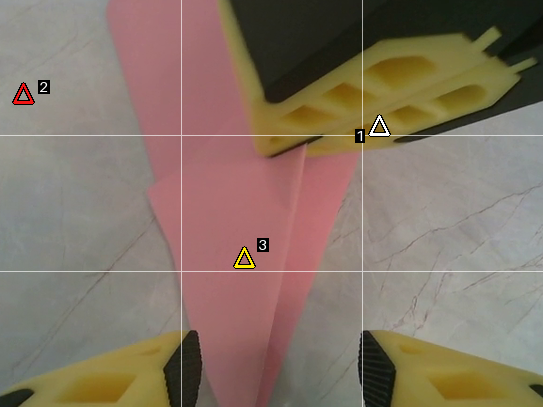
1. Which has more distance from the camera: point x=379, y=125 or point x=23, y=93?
point x=23, y=93
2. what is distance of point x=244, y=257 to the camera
12.5 cm
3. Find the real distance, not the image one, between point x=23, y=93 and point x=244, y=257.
11.8 cm
